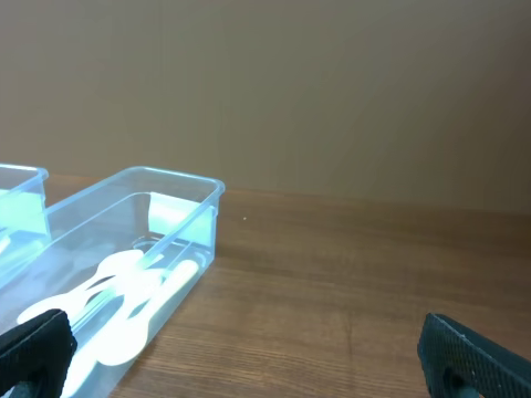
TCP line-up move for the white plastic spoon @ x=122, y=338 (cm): left 9.9, down 15.0
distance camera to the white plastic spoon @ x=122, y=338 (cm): 28.5
